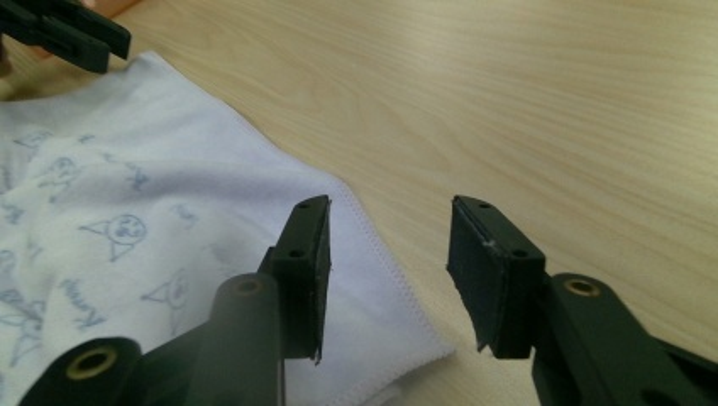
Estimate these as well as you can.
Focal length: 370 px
(1) Pixel [403, 105] — depth in cm? Tell me briefly.
Solution: The camera sees pixel [403, 105] at a depth of 22.2 cm.
(2) Please tell me the depth of pixel [515, 203] as seen from the camera. Answer in cm. Tell me briefly.
Solution: The estimated depth of pixel [515, 203] from the camera is 17.1 cm.
(3) how much farther is pixel [686, 273] compared to pixel [517, 281]
Answer in cm. Tell me briefly.
Solution: From the camera, pixel [686, 273] is more distant than pixel [517, 281] by 6.8 cm.
(4) I'd like the distance from the camera to pixel [112, 298]. Answer in cm. Tell me briefly.
Solution: The distance between the lens and pixel [112, 298] is 16.5 cm.
(5) So how far away from us is pixel [271, 142] in this picture in cm? Tell me briefly.
Solution: The z-distance from the camera to pixel [271, 142] is 22.7 cm.
